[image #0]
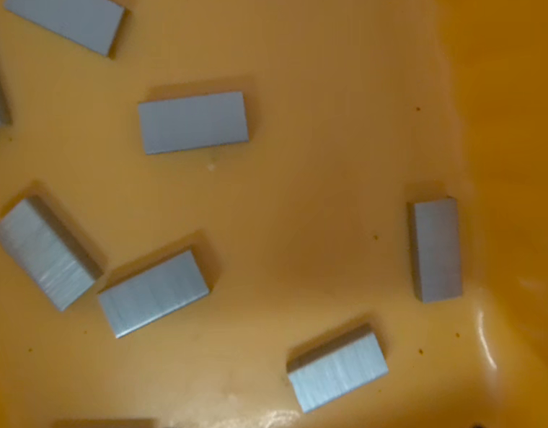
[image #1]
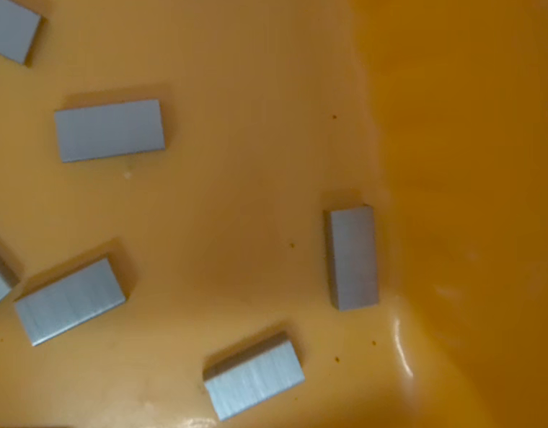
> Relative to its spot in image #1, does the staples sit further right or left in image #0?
right
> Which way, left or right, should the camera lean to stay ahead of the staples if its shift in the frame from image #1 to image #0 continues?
right
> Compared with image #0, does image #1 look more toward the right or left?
right
